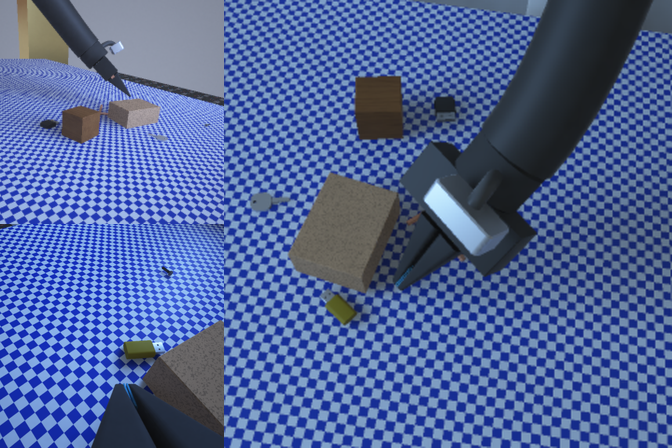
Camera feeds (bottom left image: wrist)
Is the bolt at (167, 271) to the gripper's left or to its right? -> right
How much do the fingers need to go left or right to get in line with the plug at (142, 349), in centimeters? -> right by 2.7 centimeters
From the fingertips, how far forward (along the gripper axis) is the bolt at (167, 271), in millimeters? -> approximately 174 millimeters
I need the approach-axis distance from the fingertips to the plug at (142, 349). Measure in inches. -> approximately 2.3 inches
